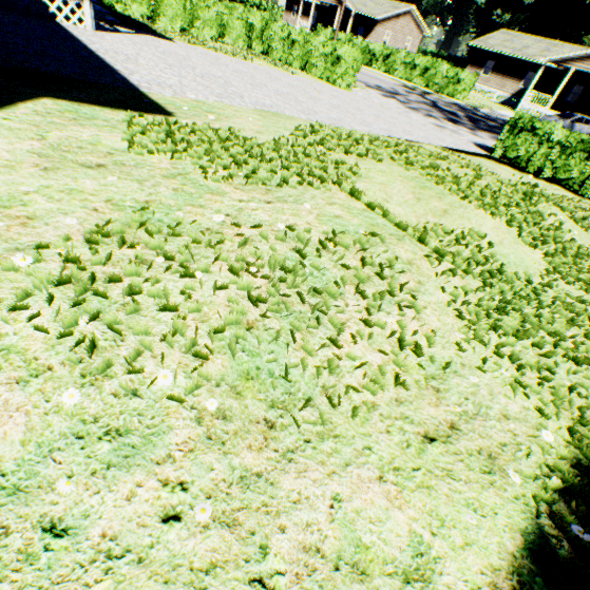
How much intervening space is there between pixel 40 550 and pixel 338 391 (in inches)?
65.1

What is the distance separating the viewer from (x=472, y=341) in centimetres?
315

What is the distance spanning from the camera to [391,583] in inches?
59.7

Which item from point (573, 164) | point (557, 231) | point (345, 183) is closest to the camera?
point (345, 183)

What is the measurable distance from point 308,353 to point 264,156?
9.04 ft

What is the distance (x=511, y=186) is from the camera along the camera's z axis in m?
7.21

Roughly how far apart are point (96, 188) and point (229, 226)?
45.4 inches

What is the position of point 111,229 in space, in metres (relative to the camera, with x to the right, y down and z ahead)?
(-1.25, -0.44, 2.25)

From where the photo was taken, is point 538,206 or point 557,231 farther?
point 538,206

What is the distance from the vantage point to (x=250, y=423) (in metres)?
1.86

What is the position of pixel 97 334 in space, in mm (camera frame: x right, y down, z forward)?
(-1023, 203, 1693)

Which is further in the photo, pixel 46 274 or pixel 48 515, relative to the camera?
pixel 46 274

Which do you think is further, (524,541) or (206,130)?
(206,130)

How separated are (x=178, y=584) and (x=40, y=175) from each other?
302 centimetres

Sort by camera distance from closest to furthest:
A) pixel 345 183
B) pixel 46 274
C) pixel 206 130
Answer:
pixel 46 274 < pixel 345 183 < pixel 206 130

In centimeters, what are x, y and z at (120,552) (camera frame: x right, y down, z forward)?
(-71, 105, 133)

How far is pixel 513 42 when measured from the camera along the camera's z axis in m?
41.3

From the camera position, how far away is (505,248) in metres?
4.63

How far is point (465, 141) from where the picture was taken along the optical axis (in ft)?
55.8

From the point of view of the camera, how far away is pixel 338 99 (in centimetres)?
1469

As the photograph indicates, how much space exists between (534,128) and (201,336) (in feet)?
56.3

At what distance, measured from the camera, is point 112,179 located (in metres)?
2.86

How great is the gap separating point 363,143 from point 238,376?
5.32 m
